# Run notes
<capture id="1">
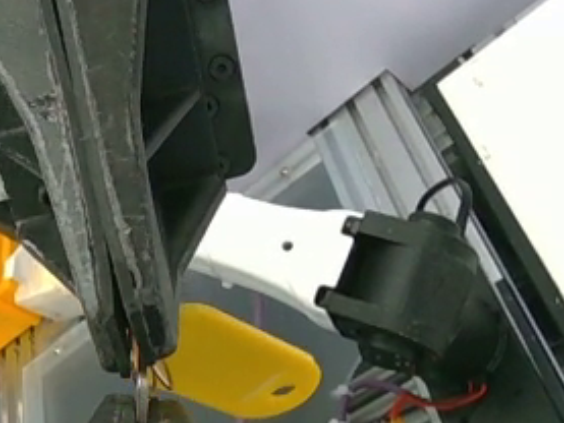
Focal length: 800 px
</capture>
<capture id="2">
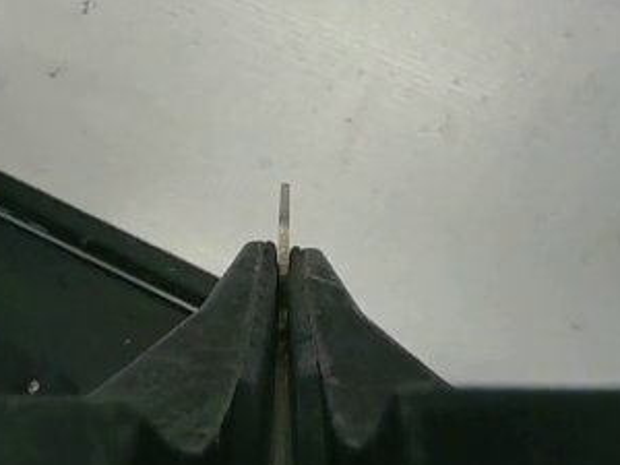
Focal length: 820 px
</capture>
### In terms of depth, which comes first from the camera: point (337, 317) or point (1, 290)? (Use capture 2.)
Point (337, 317)

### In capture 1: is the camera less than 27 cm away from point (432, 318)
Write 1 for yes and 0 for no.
0

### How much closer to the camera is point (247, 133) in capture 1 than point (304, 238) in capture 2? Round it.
24 cm

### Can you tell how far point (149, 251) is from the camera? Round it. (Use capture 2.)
Approx. 46 cm

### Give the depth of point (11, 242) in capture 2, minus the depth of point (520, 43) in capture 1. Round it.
-22 cm

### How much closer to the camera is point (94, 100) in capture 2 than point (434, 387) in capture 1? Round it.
9 cm

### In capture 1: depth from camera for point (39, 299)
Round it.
Approx. 87 cm

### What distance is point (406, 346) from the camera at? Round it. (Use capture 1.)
Approx. 47 cm

